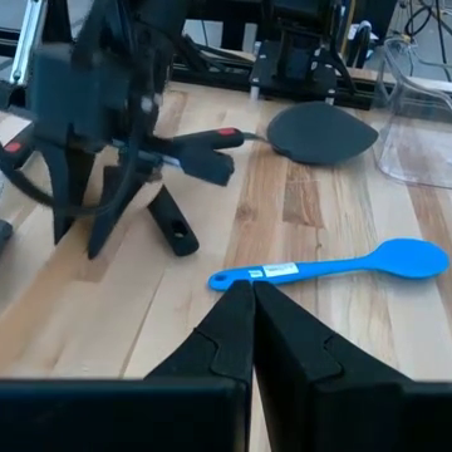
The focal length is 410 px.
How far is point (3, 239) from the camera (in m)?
0.325
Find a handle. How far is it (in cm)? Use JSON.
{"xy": [279, 274], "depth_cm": 31.3}
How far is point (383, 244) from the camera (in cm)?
34.7
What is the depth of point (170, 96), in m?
0.574
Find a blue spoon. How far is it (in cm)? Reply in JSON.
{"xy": [409, 258], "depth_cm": 33.7}
